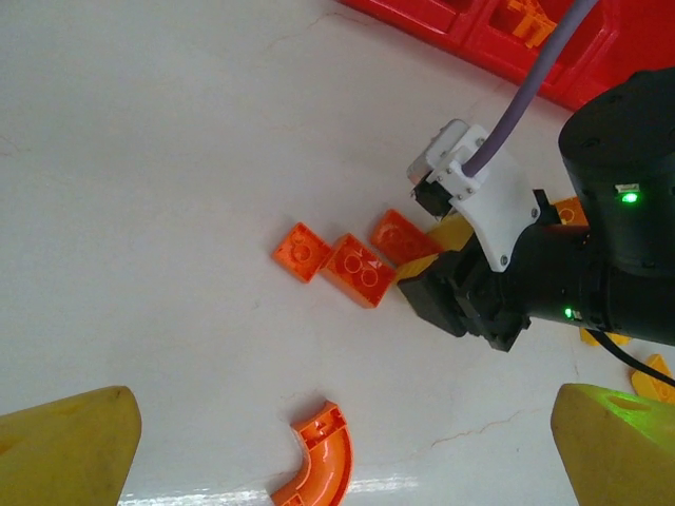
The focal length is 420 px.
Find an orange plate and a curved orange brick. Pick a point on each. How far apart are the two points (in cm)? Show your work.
Orange plate: pixel (354, 269), depth ≈ 29.6 cm
Curved orange brick: pixel (320, 484), depth ≈ 27.0 cm
Gap in the image plane ≈ 14.2 cm
Depth gap = 29.6 − 27.0 = 2.6 cm
Distance = √(gap in the image plane² + depth gap²) = √(14.2² + 2.6²) = 14.4 cm
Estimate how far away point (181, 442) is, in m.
0.25
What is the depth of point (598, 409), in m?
0.08
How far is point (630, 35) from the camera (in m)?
0.42
